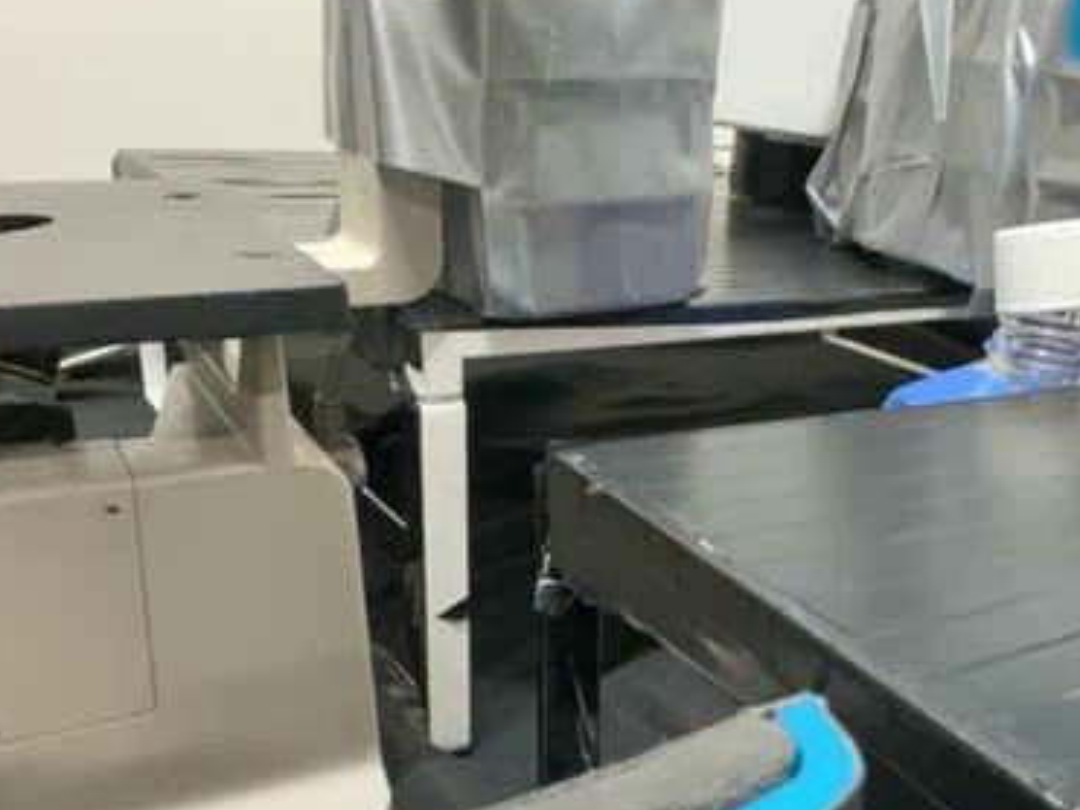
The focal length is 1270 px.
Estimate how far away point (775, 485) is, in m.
0.282
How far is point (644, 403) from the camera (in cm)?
81.6
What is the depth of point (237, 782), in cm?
39.3
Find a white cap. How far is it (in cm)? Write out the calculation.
Position in the image: (1063, 263)
Edge pixels: (1056, 224), (1065, 308)
Span in pixels = √((1065 − 1056)² + (308 − 224)²) = 84 px
True span ≈ 2.5 cm
Depth = focal length × true span / span in pixels = 1270 × 2.5 / 84 = 37.8 cm
